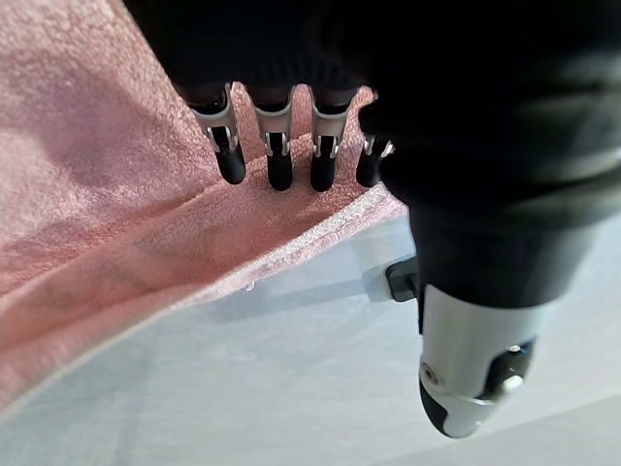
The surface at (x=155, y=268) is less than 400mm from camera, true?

Yes

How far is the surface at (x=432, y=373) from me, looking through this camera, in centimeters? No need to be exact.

10cm

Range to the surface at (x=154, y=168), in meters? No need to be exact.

0.17m

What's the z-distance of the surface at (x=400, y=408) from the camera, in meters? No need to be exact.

0.59m

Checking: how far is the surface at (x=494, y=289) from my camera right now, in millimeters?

69mm

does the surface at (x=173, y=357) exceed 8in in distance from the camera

Yes

